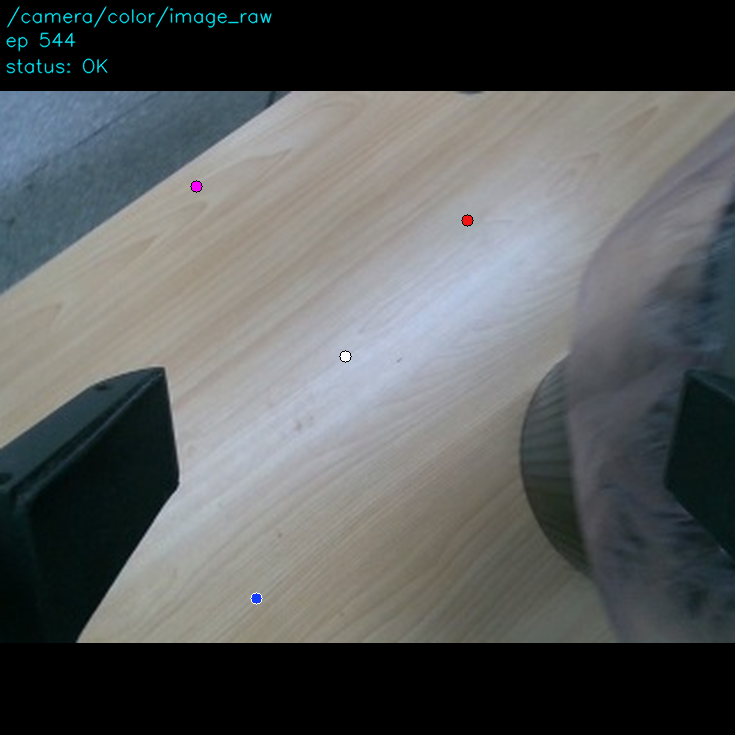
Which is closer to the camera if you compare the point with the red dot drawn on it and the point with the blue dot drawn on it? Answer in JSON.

{"value": "point with the blue dot drawn on it"}

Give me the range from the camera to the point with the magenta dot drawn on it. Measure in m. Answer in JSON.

{"value_m": 0.422}

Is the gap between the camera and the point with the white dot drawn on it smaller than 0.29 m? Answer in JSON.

{"value": false}

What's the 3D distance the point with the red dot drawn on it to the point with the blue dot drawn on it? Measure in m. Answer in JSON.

{"value_m": 0.331}

